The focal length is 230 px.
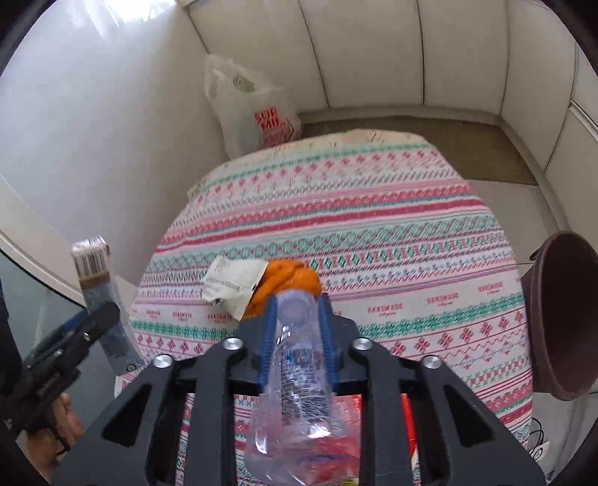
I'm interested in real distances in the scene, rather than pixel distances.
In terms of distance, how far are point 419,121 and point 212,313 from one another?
102.3cm

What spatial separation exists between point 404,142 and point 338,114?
0.60 meters

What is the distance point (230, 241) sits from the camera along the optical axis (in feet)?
1.19

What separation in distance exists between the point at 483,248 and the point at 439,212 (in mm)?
85

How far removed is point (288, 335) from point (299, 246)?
0.723 ft

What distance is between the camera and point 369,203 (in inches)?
13.01

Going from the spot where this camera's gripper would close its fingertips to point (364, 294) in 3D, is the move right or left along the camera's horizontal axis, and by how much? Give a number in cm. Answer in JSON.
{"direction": "right", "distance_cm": 7.6}

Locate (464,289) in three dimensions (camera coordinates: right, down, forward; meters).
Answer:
(0.200, 0.054, 0.224)

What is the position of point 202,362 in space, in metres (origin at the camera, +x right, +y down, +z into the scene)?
(-0.035, 0.042, 0.070)

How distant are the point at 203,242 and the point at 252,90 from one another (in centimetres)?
60.1

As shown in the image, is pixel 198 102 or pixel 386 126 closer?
pixel 198 102

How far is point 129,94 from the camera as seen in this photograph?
381mm

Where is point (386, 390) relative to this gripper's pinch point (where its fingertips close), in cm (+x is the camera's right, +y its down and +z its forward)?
(2.5, 0.8, -7.3)

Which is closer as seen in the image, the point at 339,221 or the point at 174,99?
the point at 339,221

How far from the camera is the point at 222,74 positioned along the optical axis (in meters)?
0.57

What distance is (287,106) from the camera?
0.76 metres

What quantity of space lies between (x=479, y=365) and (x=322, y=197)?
12.82 inches

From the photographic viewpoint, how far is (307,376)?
3.26 inches

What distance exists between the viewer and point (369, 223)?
12.25 inches

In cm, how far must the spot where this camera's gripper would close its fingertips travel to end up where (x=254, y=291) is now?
14.9

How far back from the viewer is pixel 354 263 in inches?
11.28

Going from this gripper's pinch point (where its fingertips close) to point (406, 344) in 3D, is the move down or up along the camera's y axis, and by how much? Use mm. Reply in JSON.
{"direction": "down", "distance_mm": 75}

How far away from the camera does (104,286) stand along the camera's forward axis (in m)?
0.13

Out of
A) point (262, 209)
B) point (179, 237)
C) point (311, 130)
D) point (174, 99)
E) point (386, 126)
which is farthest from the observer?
point (311, 130)

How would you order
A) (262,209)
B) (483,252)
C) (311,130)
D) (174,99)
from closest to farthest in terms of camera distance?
(483,252) < (262,209) < (174,99) < (311,130)

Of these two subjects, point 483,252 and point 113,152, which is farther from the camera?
point 113,152

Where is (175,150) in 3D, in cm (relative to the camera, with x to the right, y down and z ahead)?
(-37.4, -28.3, 58.7)
